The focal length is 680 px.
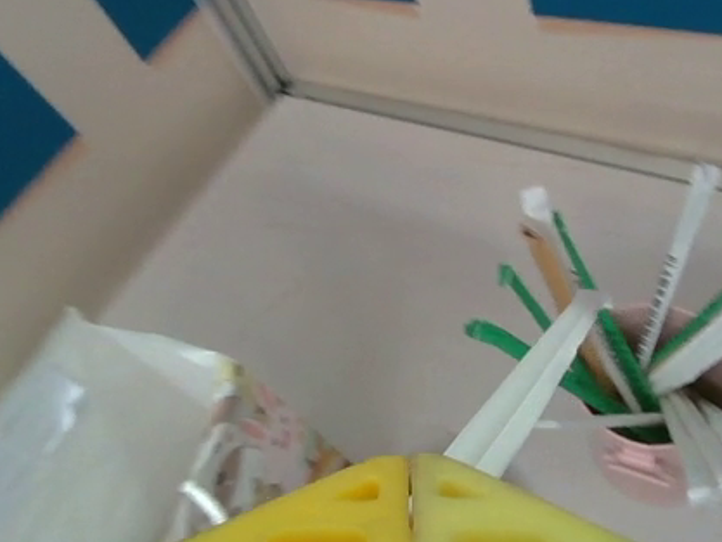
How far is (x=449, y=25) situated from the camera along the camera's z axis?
25.59 inches

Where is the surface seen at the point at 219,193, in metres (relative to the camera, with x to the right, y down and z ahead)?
(-0.164, -0.091, 0.801)

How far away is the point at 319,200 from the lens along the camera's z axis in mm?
735

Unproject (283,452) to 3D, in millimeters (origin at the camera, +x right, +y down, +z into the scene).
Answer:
(-40, 94, 361)

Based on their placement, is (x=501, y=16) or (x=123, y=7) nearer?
(x=501, y=16)

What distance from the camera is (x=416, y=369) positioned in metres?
0.580

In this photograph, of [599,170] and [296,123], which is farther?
[296,123]

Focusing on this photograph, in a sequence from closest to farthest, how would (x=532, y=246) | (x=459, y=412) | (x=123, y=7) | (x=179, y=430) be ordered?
1. (x=532, y=246)
2. (x=179, y=430)
3. (x=459, y=412)
4. (x=123, y=7)

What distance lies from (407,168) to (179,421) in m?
0.371

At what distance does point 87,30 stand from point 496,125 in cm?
43.3

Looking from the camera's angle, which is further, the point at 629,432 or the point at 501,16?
the point at 501,16

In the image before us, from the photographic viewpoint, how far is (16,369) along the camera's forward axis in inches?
29.87

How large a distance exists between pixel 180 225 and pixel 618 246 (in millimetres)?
482

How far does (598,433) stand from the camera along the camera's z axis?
40.4 cm

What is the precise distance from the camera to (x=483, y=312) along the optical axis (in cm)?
58.7

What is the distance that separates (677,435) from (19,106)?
644 mm

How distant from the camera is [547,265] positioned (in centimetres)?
37.9

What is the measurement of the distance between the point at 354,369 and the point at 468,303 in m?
0.116

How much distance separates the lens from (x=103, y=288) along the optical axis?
0.811 meters

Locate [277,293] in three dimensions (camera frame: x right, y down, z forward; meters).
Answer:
(-0.081, 0.022, 0.683)

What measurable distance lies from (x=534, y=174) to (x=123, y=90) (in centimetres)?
45.2

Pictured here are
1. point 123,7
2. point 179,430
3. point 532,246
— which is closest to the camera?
point 532,246

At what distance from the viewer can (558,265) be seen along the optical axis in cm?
37.8
